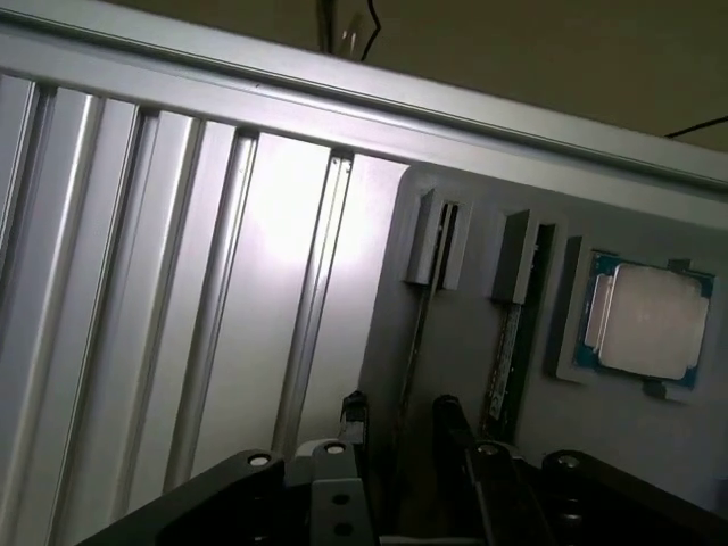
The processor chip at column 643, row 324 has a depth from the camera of 173 mm.
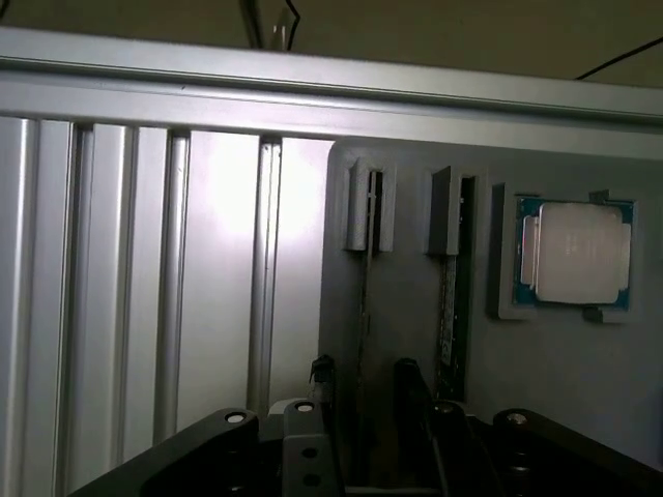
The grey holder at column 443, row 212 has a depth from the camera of 159 mm.
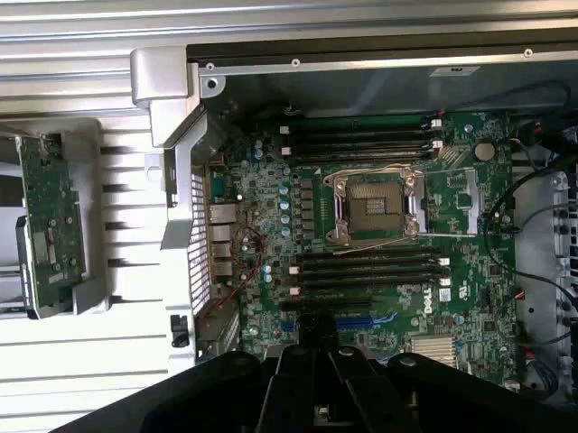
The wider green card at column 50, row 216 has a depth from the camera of 316 mm.
